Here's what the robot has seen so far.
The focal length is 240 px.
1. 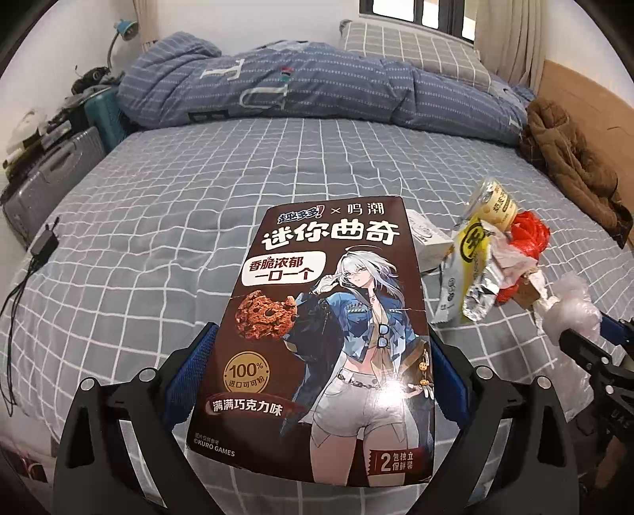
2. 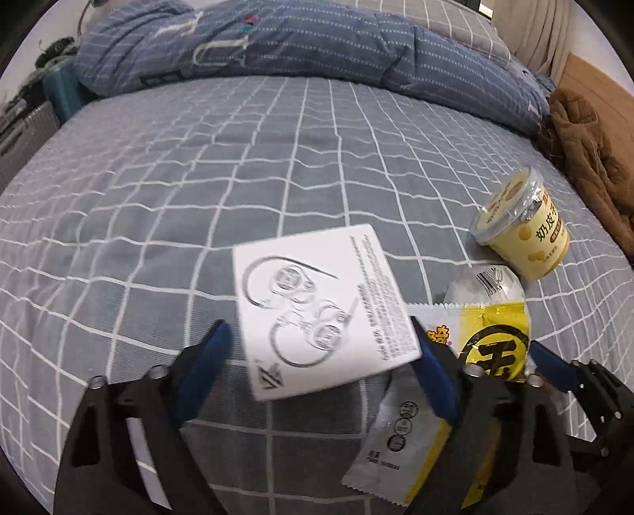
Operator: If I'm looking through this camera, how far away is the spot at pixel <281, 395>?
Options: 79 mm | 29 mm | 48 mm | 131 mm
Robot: 79 mm
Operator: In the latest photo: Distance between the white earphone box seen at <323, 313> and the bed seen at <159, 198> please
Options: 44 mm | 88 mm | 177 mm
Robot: 177 mm
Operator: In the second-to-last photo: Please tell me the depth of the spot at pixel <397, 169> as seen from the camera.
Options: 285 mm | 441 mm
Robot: 441 mm
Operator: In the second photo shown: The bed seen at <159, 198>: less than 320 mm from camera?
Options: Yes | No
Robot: Yes
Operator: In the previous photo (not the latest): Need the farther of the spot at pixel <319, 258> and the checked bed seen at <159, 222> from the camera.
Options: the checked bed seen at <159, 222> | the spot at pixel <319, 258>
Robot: the checked bed seen at <159, 222>
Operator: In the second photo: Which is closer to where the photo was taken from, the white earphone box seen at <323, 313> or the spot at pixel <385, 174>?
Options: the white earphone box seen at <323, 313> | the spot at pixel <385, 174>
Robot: the white earphone box seen at <323, 313>
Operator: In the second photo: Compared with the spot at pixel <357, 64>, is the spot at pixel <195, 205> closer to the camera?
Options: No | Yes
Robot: Yes
